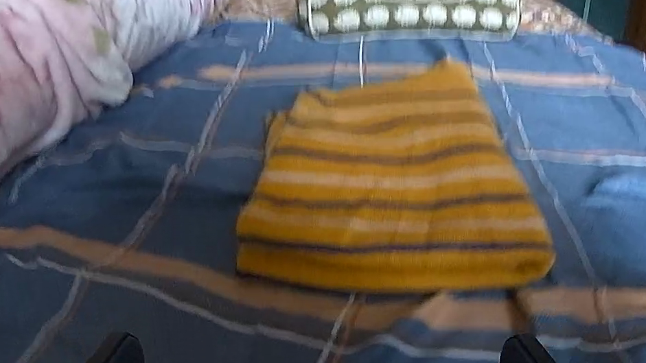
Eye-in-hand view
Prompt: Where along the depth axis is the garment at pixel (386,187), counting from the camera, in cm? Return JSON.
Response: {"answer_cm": 30.0}

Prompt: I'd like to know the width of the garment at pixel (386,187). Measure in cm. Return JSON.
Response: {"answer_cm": 18.8}

